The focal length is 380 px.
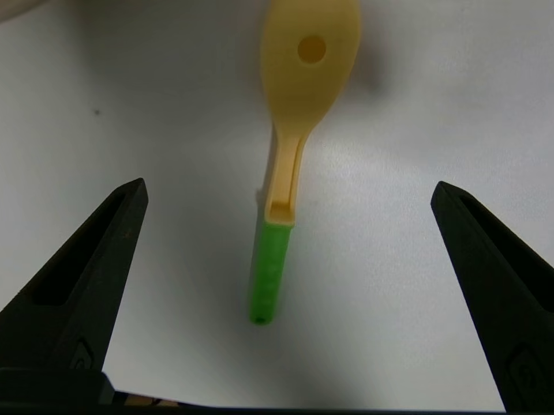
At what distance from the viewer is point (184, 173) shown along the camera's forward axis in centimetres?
17.7

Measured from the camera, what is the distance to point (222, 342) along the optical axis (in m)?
0.23

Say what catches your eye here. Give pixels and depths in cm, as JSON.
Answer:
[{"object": "spoon", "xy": [281, 191], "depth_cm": 17.7}]

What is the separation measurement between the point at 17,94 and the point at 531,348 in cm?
19.9

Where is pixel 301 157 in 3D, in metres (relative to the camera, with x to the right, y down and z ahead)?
(0.011, -0.022, 0.168)

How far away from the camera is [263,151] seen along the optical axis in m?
0.17

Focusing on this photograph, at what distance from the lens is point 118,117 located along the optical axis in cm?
16.3

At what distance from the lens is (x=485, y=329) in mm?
99

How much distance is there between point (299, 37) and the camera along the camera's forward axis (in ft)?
0.42

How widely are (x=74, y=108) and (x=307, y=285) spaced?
0.15 metres

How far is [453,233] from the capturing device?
0.381 ft

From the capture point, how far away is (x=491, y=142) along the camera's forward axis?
17.5 cm

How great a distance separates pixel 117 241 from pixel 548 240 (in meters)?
0.21

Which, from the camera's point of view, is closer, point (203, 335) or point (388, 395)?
point (203, 335)

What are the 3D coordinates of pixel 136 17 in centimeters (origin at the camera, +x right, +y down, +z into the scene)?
(-5.6, -7.5, 14.6)

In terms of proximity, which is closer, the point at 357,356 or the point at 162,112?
the point at 162,112

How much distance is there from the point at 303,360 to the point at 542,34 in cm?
20.5

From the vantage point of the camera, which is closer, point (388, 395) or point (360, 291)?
point (360, 291)
